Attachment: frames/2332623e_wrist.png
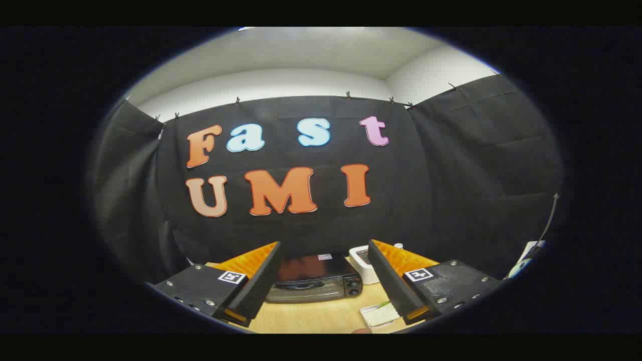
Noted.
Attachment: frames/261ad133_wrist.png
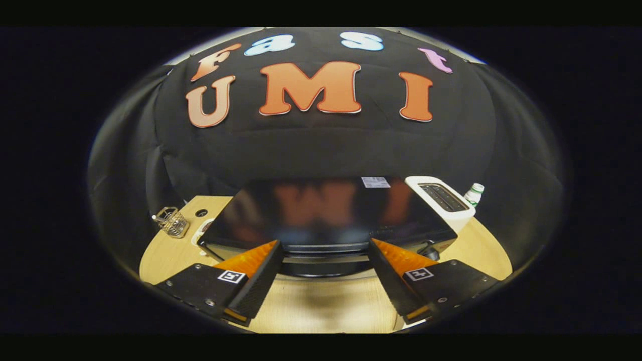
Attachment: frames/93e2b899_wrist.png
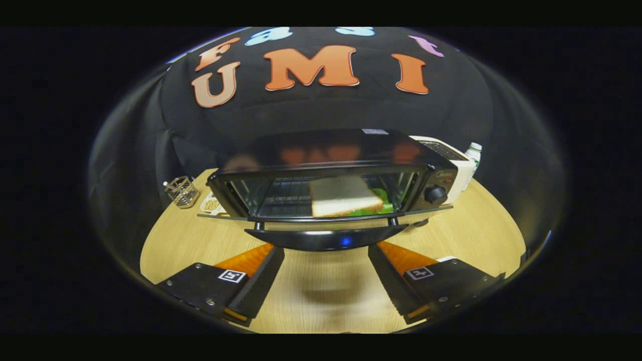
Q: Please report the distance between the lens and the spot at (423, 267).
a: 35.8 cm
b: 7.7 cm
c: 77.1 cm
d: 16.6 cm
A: b
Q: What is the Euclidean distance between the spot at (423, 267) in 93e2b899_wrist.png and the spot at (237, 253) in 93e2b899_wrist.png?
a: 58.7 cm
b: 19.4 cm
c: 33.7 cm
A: c
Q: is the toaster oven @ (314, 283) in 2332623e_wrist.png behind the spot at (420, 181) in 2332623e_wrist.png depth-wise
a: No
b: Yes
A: a
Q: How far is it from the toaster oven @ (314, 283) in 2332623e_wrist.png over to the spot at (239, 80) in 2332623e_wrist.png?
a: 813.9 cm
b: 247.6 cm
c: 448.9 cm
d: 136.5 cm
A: b
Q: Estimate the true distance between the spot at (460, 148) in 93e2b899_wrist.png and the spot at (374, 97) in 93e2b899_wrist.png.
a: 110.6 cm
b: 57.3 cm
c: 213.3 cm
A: b
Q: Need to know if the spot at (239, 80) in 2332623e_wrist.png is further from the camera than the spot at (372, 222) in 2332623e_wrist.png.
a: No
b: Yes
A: b
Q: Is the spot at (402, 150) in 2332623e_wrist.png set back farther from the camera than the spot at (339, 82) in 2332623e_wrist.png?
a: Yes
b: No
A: b
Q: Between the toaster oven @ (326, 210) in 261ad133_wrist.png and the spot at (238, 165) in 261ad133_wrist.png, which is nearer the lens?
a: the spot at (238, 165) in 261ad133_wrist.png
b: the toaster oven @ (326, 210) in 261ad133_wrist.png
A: b
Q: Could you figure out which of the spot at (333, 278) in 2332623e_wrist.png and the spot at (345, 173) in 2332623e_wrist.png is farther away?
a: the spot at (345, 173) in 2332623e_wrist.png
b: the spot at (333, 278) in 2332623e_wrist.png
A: a
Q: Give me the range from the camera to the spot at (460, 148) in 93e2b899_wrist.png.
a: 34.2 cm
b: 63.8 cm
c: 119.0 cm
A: b
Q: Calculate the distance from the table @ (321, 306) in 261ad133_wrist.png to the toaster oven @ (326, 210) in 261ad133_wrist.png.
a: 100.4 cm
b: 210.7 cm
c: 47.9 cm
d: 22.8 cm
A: d
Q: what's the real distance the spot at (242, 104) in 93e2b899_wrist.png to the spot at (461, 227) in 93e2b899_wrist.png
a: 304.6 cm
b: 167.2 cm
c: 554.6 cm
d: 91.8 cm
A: d
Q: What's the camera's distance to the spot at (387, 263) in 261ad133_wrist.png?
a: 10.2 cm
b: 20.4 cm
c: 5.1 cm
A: a
